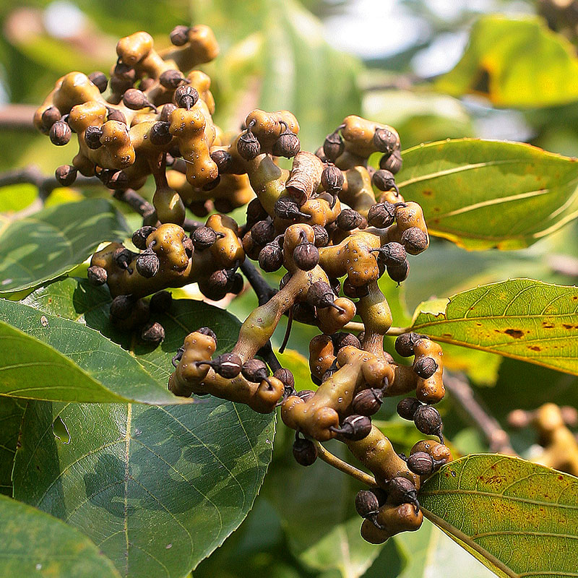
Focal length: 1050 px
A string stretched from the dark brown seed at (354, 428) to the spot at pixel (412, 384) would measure one inch.
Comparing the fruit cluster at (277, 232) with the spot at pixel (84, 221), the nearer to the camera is the fruit cluster at (277, 232).
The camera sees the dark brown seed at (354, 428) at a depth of ten inches.
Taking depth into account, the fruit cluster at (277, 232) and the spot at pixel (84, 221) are four inches apart.
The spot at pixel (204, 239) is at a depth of eleven inches.
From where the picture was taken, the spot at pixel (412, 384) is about eleven inches away.
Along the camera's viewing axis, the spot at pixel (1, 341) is ten inches out.
